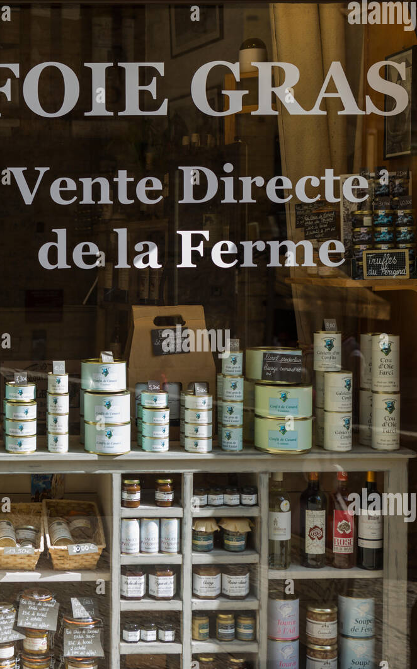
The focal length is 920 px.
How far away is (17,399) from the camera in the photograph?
3345 mm

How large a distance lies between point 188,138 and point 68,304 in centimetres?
77

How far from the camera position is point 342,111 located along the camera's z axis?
3540 mm

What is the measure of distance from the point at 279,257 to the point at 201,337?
1.40ft

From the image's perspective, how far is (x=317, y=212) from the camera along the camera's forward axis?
3541 millimetres

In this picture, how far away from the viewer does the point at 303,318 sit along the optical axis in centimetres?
356

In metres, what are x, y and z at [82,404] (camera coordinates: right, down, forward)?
(-0.47, 0.26, 3.39)

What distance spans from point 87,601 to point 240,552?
23.9 inches

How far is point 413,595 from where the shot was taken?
3492 mm

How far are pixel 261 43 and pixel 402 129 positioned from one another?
2.06ft

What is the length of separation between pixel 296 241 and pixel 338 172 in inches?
12.5

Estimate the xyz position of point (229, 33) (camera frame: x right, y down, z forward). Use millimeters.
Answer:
(78, -1121, 3465)

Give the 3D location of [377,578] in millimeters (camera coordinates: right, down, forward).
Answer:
(649, 940, 3504)

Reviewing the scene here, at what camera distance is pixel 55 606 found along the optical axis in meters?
3.41

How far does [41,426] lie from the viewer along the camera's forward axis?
3379 millimetres

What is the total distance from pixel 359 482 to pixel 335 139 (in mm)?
1318

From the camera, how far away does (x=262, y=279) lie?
352cm

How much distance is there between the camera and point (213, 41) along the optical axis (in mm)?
3437
